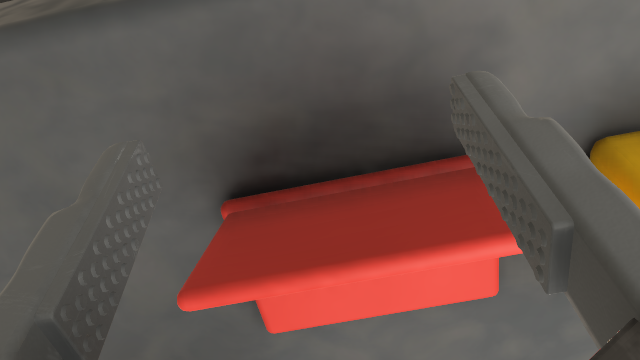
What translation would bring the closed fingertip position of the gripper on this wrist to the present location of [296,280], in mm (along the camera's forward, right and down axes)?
(25, -2, 44)

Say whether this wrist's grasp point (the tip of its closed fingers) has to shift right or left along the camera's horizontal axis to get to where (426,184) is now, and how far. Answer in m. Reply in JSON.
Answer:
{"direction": "right", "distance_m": 0.052}

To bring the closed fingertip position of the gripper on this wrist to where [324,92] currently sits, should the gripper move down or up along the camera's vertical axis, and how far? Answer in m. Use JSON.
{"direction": "up", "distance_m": 0.027}

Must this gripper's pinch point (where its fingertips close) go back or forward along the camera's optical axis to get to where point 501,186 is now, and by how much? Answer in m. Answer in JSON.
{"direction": "back", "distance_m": 0.034}

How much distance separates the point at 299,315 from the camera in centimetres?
29.4

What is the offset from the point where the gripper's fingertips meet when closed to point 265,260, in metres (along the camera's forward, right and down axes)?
(0.039, -0.013, 0.040)

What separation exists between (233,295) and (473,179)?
0.372 feet

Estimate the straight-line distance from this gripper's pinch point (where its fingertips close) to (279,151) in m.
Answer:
0.111

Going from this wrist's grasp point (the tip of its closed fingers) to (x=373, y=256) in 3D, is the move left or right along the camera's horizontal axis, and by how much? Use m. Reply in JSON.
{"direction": "right", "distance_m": 0.022}

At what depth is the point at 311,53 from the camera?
0.218 metres

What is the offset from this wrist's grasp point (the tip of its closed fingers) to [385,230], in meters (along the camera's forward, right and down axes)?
(0.044, 0.029, 0.030)

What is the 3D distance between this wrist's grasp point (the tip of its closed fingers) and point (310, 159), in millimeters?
114

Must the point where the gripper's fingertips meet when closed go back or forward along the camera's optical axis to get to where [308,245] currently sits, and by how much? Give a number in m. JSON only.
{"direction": "forward", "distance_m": 0.044}

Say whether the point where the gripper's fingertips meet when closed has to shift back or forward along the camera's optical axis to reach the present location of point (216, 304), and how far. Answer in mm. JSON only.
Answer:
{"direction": "forward", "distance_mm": 27}

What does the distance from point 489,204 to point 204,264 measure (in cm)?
10.5

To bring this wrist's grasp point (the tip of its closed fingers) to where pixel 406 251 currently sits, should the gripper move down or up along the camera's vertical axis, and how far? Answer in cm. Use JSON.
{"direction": "down", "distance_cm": 3.5}

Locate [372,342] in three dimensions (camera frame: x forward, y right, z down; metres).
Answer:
(0.329, 0.034, 0.106)

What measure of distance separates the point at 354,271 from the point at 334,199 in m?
0.072

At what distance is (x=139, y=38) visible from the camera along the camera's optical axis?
0.211 m

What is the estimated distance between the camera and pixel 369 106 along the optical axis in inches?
9.19
